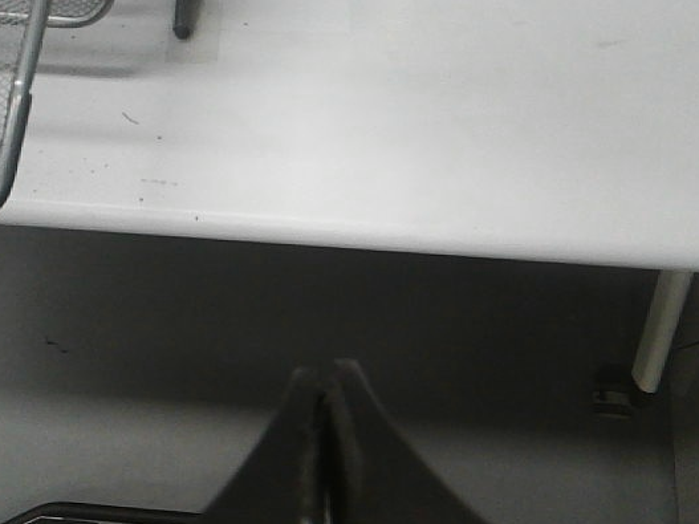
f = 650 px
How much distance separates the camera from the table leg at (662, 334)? About 88.5 cm
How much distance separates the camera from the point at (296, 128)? About 36.0 cm
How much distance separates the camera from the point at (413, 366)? About 104.9 cm
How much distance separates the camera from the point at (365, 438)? About 8.7 cm
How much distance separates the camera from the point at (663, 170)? About 35.6 cm
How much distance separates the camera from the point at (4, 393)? About 105.2 cm
